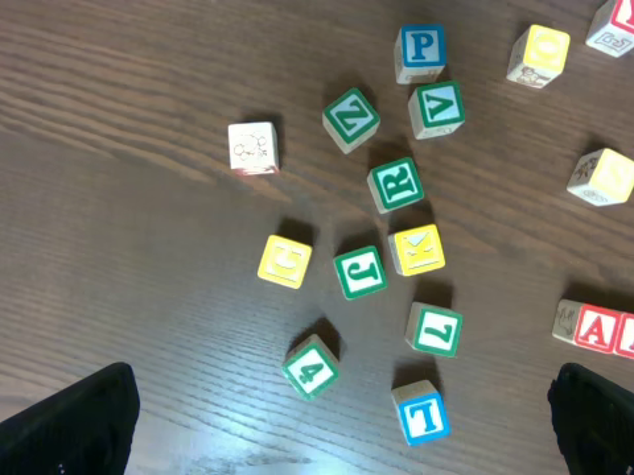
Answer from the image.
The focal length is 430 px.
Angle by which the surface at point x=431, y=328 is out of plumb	89°
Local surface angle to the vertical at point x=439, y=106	90°
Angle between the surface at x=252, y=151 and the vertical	89°
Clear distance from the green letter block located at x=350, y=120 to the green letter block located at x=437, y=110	3 centimeters
